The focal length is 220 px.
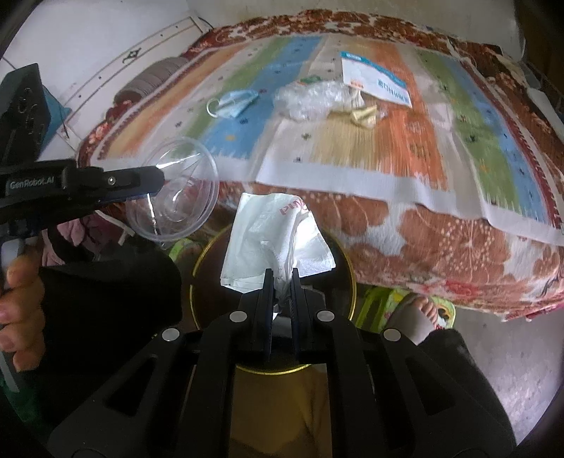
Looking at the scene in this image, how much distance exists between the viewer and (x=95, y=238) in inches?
25.16

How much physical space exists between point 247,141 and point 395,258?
1.037 ft

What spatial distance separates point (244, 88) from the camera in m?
0.48

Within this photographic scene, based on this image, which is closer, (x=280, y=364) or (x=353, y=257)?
(x=280, y=364)

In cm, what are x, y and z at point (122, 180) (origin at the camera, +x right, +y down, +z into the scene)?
(-9.6, -2.6, 10.5)

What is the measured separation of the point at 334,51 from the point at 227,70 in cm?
36.7

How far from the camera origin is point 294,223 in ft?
0.42

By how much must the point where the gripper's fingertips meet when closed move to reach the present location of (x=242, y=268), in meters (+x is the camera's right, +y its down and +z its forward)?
(-0.024, -0.008, 0.001)

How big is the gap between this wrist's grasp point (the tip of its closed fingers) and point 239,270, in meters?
0.03

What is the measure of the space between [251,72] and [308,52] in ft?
0.72

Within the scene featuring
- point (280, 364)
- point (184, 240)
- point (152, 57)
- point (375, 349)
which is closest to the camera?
point (375, 349)

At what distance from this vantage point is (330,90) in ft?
0.99

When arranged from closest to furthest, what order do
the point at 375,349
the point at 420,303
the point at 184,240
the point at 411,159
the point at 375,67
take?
the point at 375,349, the point at 411,159, the point at 375,67, the point at 420,303, the point at 184,240

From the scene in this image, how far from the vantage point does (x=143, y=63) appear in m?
0.80

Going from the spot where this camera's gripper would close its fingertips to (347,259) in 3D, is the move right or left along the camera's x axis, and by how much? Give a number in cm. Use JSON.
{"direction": "right", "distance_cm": 9.2}

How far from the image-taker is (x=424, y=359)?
50mm

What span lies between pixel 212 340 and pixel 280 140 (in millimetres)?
331

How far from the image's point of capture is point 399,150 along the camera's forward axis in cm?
28.5

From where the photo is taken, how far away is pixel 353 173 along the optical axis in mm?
282

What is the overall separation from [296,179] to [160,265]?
1.027 ft

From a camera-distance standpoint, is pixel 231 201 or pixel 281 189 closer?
pixel 281 189

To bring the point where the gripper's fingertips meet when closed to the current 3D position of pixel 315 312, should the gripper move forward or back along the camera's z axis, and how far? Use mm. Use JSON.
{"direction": "back", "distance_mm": 48}

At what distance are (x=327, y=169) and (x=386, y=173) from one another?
0.282ft

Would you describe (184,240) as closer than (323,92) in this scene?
No

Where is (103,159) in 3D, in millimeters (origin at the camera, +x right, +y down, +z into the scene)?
(-563, -203, 497)

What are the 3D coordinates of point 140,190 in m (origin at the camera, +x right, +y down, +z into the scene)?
(-0.090, -0.021, 0.118)

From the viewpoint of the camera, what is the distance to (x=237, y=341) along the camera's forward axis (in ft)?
0.23
